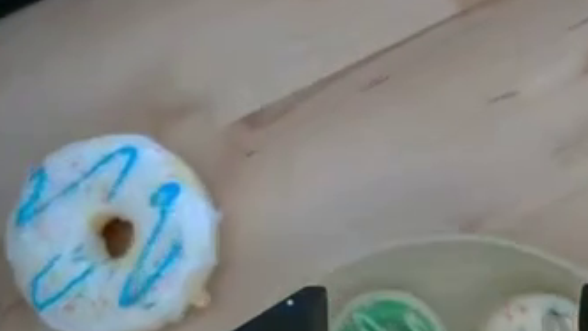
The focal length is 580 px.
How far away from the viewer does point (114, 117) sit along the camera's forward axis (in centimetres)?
28.2

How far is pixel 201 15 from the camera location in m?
0.284

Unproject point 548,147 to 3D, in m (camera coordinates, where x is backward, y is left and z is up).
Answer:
(-0.244, -0.114, 0.009)

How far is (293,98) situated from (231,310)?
98mm

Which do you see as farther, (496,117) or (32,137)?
(32,137)

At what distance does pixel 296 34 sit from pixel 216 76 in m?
0.041

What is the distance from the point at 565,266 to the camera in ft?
0.762

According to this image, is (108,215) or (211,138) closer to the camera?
(108,215)

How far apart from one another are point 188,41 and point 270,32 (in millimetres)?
38

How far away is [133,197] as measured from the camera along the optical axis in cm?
24.1

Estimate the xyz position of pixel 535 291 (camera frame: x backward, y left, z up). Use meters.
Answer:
(-0.216, -0.097, -0.051)

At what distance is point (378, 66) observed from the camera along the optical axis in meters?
0.265

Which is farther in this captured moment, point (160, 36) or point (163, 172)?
point (160, 36)

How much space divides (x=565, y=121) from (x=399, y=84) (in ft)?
0.255

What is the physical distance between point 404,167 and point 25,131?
0.564ft

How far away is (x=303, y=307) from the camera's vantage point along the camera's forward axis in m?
0.094

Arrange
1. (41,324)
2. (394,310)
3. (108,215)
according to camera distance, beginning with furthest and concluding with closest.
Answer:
1. (41,324)
2. (108,215)
3. (394,310)

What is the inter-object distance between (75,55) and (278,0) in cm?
9.7

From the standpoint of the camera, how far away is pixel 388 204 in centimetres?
25.1

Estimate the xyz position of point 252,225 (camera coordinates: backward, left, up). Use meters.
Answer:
(-0.260, 0.017, -0.027)

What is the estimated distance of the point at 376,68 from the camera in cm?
26.5

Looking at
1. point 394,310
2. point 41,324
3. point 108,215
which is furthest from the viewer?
point 41,324

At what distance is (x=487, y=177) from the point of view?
9.68 inches
